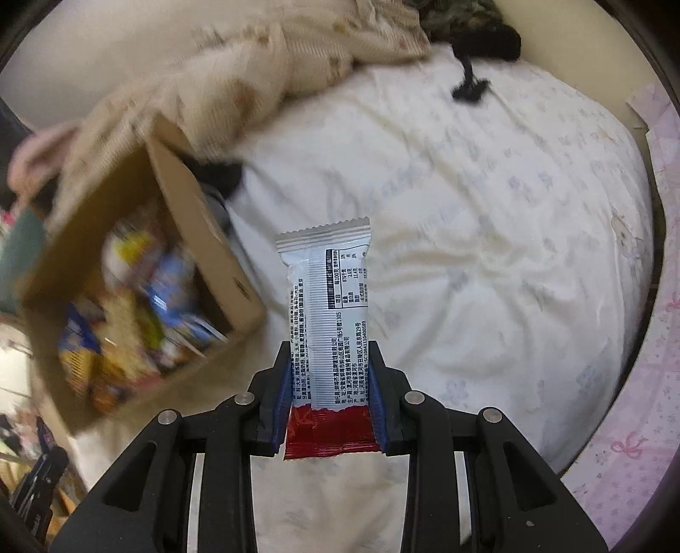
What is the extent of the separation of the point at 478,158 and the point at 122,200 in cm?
40.5

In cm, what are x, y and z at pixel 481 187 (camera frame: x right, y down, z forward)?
(16.6, -10.4, 23.8)

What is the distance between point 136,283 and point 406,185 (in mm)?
300

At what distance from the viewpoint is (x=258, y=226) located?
301 millimetres

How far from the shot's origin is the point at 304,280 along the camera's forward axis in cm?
11.3

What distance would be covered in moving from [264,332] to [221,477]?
8.26 inches

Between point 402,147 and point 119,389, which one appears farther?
point 402,147

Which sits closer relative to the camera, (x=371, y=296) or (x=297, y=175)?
(x=371, y=296)

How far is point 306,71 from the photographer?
1.094ft

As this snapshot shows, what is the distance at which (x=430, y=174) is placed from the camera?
26.0cm

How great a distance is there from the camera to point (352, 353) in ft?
0.342

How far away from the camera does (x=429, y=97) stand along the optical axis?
34.3 cm

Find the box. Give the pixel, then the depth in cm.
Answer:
(204, 238), 19.0 cm

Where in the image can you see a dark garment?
(472, 25)

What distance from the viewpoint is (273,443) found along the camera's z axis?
6.4 centimetres

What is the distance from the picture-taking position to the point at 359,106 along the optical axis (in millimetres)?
351

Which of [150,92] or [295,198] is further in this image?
[150,92]

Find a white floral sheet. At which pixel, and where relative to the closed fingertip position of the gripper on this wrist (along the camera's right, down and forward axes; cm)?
(488, 212), offset (16.1, -10.8, 9.6)

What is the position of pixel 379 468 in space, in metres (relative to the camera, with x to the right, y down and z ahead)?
(0.041, 0.155, 0.175)

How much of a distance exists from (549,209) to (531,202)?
0.089ft
